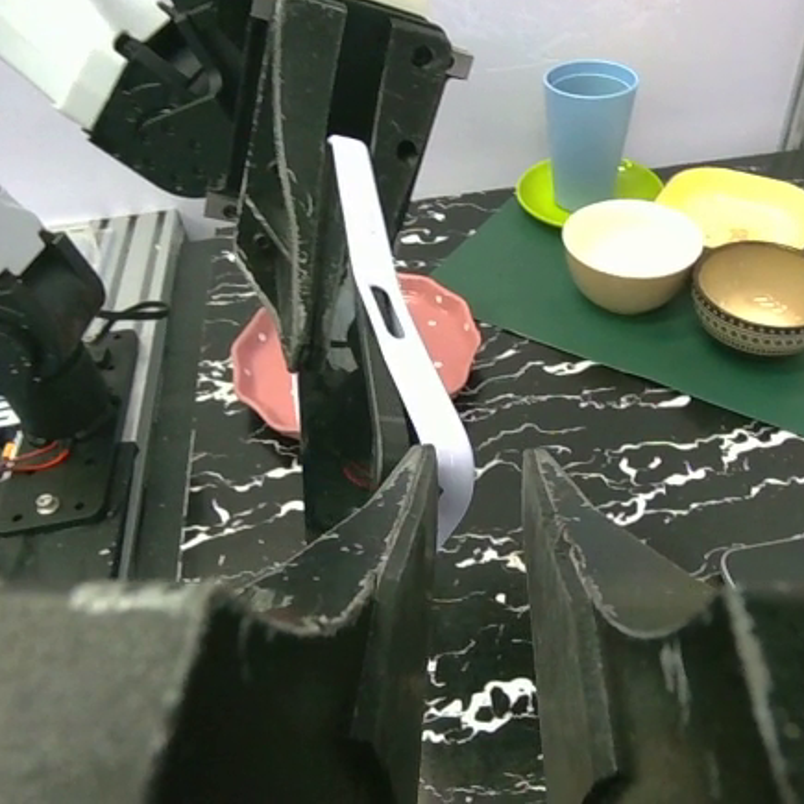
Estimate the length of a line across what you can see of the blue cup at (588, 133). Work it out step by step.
Real size ≈ 7.3 cm
Opposite edges: (547, 136), (625, 131)
Apparent size = sqrt((625 - 547)^2 + (136 - 131)^2) = 78 px
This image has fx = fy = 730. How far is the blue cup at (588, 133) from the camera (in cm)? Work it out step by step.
Distance = focal length * real size / apparent size = 730 * 7.3 / 78 = 68.3 cm
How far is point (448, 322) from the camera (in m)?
0.607
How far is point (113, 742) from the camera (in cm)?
3.2
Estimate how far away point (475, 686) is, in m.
0.399
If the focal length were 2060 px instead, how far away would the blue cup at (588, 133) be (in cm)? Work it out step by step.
Distance = focal length * real size / apparent size = 2060 * 7.3 / 78 = 192.8 cm
